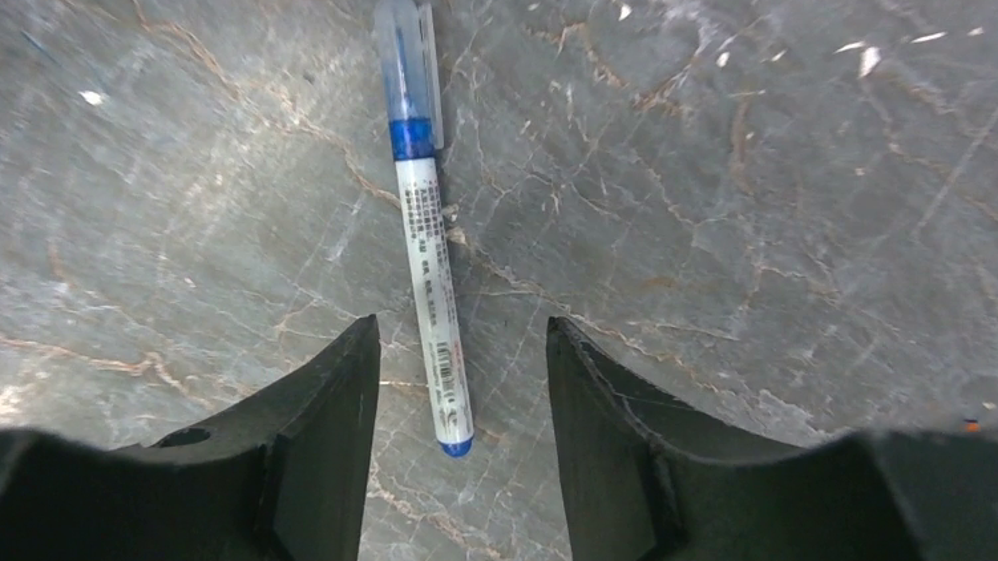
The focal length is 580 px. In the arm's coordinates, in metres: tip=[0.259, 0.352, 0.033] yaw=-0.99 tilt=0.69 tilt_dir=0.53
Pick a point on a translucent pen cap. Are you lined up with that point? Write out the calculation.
Translucent pen cap: pixel (404, 21)
Spot straight below the gripper: (462, 307)
Error right in the picture ≈ -0.015 m
Error up in the picture ≈ 0.078 m
Picture right, in the arm's axes = (cos(yaw), sin(yaw)) = (cos(-0.99), sin(-0.99)) = (0.549, -0.836)
Picture up, in the arm's axes = (-sin(yaw), cos(yaw)) = (0.836, 0.549)
Move = error right × picture right + error up × picture up = -0.015 × (0.549, -0.836) + 0.078 × (0.836, 0.549) = (0.057, 0.055) m
Target = tip + move = (0.259, 0.352) + (0.057, 0.055) = (0.316, 0.407) m
Distance to move = √(0.057² + 0.055²) = 0.079 m
Lined up (within 0.02 m)? 0.079 ≥ 0.02, so no
